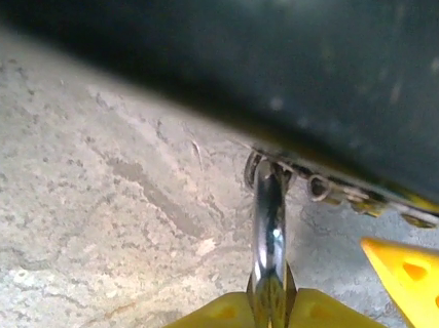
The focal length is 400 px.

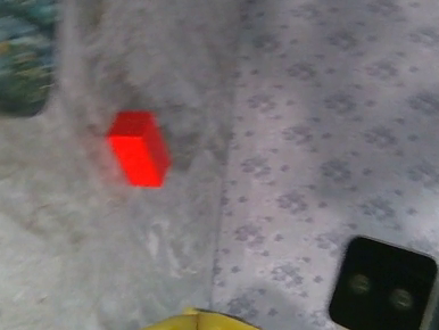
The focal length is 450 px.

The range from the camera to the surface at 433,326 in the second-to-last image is 104 mm.
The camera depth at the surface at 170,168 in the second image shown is 469 mm.
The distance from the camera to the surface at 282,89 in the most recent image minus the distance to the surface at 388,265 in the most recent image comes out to 590 mm.
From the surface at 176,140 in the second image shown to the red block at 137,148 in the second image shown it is 143 mm.
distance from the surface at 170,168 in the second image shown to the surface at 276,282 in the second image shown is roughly 327 mm
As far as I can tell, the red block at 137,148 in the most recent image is 342 mm from the camera.
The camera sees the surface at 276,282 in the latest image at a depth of 703 mm.
